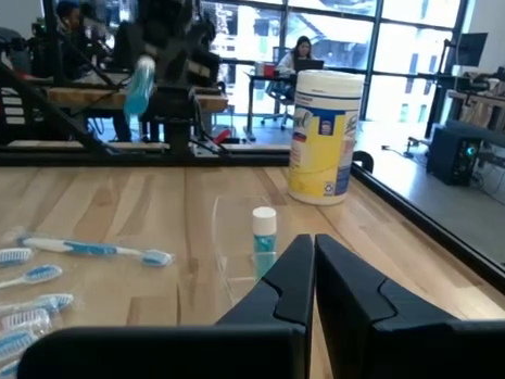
**Question:** What is the forward (approach-axis) distance from the jaw tips to the holder at [260, 259] in inches? Leave out the unit.
**Answer:** 8.2

**Question:** What two moves in the plane at right angles to the fingers would put the TCP in line with the holder at [260, 259] in inches? Leave out the unit. Use signs: + is left and up.
**Answer:** (+1.5, -5.1)

